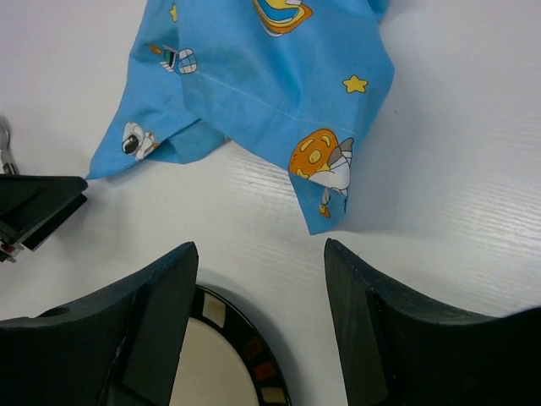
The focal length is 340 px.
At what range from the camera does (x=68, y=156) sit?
409 mm

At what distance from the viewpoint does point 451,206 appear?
0.229m

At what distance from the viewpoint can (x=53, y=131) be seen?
0.427m

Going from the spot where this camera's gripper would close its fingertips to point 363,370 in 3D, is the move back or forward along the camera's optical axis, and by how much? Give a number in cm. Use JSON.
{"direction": "back", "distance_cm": 6.1}

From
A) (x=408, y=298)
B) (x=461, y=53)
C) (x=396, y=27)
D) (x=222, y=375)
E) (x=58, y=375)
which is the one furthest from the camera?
(x=222, y=375)

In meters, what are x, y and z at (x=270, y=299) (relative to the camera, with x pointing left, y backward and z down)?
(0.002, -0.280, 0.078)

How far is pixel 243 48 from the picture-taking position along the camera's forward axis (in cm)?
21.4

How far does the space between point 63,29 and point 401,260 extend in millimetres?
504

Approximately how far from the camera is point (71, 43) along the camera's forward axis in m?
0.430

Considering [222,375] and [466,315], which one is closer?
[466,315]

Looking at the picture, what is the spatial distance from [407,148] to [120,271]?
0.998 ft

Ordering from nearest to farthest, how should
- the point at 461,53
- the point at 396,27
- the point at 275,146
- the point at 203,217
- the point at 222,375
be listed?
the point at 275,146 → the point at 461,53 → the point at 396,27 → the point at 222,375 → the point at 203,217

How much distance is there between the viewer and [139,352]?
85 mm

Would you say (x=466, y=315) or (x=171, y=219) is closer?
(x=466, y=315)

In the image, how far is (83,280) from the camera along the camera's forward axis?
377 mm

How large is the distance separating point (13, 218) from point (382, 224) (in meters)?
0.317

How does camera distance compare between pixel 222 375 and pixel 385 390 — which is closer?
pixel 385 390

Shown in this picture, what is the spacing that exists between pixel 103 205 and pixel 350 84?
30.7 cm

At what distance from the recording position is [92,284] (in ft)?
1.214

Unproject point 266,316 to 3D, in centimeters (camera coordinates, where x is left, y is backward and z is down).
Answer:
(0.5, -27.9, 9.3)

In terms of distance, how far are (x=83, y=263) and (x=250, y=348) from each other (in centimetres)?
23.5

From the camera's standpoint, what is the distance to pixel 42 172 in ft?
1.407

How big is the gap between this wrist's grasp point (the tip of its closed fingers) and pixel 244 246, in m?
0.147

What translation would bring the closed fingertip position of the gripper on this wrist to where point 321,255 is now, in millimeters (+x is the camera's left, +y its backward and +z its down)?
(-44, -116, 20)

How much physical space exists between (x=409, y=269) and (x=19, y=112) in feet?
1.761

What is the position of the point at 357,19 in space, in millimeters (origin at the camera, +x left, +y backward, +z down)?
(-55, -213, -120)

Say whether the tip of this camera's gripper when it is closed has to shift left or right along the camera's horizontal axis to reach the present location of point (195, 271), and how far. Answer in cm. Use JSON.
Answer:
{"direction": "left", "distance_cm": 2.9}
